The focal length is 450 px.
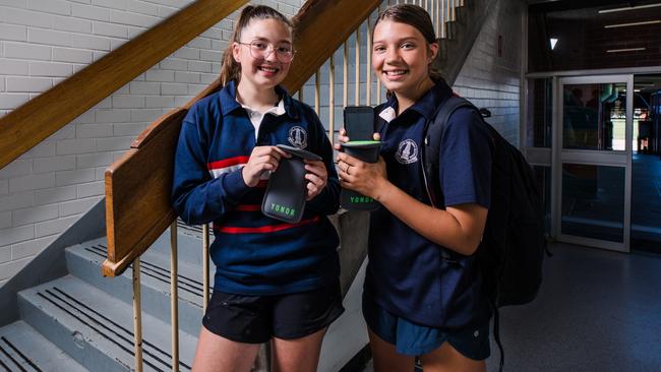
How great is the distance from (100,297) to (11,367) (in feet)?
1.66

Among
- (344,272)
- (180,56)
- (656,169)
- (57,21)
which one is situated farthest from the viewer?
(656,169)

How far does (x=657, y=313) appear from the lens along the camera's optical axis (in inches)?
137

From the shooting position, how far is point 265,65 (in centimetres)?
111

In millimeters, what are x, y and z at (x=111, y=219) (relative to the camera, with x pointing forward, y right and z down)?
(997, -484, 73)

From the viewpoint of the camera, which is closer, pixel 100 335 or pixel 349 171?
pixel 349 171

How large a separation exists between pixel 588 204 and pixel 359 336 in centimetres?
479

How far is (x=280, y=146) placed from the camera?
983 millimetres

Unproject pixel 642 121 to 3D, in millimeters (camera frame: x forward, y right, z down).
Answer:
(13766, 9516, -1971)

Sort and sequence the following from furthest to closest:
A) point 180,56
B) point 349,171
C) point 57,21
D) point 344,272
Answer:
point 180,56, point 57,21, point 344,272, point 349,171

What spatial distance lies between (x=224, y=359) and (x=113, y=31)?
2598mm

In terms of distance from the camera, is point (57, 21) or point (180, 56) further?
point (180, 56)

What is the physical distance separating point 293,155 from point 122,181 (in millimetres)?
386

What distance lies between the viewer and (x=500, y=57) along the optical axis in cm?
484

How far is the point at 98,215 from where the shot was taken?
3.00m

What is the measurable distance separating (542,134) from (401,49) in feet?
17.5

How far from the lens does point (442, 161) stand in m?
1.06

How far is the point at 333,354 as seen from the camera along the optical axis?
222cm

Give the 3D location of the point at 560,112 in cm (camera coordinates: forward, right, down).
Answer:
(553, 283, -90)

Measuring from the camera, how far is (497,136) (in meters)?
1.17

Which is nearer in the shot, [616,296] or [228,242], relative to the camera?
[228,242]

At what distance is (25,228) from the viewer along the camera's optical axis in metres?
2.65

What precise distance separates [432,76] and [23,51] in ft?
7.93
